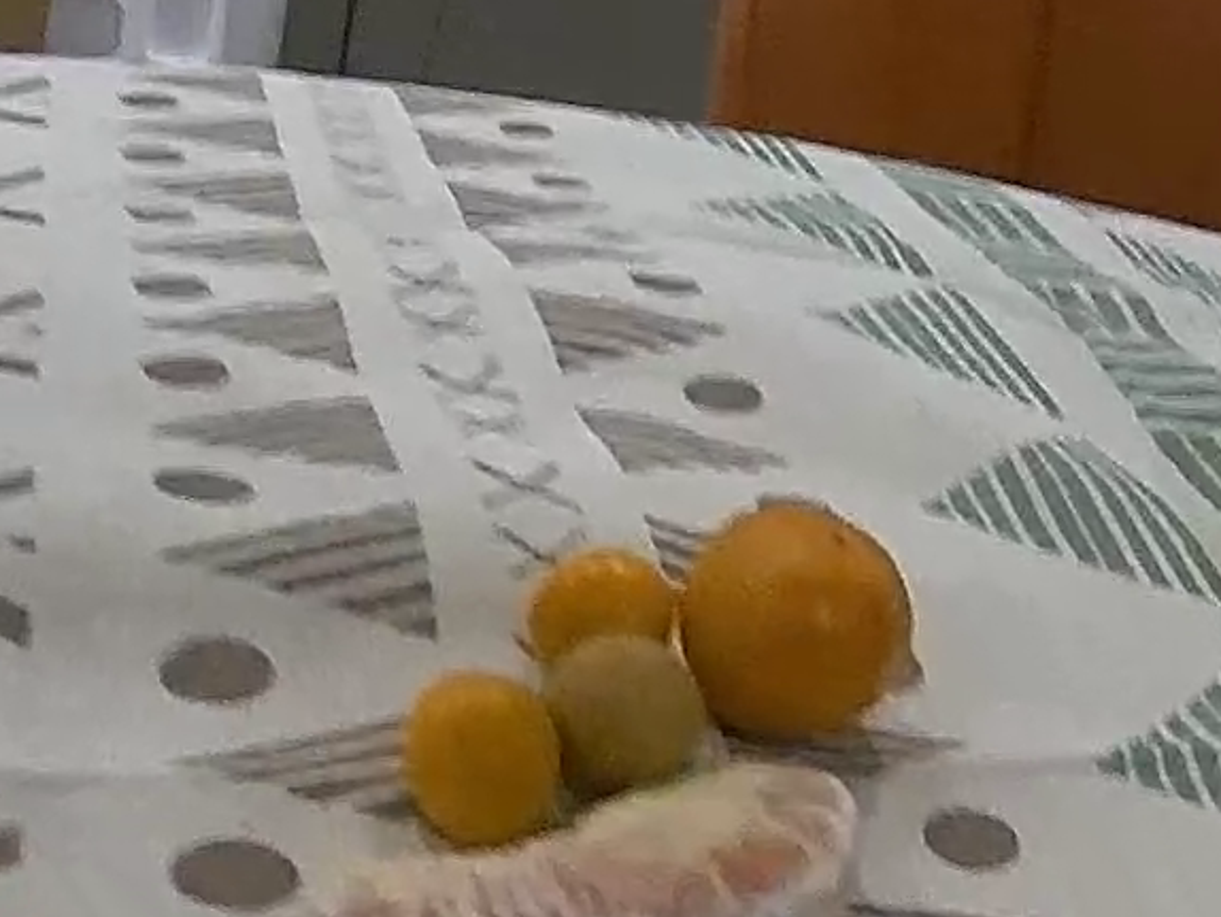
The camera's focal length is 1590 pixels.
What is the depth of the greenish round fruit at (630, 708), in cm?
26.1
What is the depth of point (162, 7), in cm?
165.3
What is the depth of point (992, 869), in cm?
25.3
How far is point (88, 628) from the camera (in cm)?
26.8
